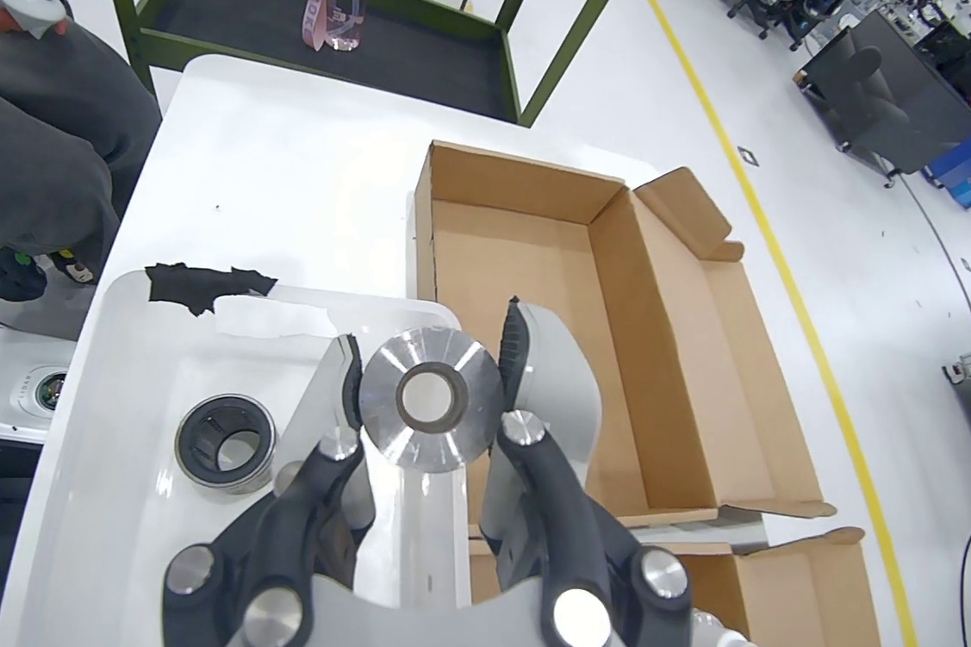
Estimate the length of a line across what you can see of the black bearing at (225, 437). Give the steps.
True size: about 5.2 cm
Opposite edges: (225, 395), (225, 488)
Size in pixels = 488 - 395 = 93 px
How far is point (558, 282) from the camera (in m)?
0.427
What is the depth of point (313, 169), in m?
0.401
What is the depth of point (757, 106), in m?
2.350
